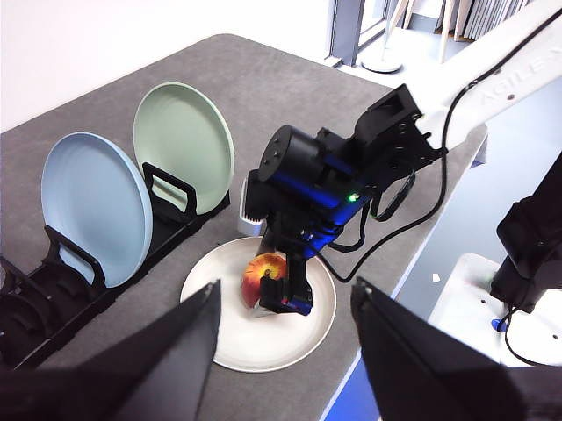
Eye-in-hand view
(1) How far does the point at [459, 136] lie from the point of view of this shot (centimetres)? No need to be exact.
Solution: Approx. 35 centimetres.
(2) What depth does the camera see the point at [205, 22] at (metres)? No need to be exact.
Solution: Approx. 1.13 metres.
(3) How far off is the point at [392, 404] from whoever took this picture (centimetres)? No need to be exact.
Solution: Approx. 10 centimetres.
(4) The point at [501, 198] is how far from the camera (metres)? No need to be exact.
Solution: Approx. 1.85 metres.
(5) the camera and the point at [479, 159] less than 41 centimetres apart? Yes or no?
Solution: No.
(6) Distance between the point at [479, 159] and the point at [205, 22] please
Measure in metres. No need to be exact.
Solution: Approx. 0.81 metres.
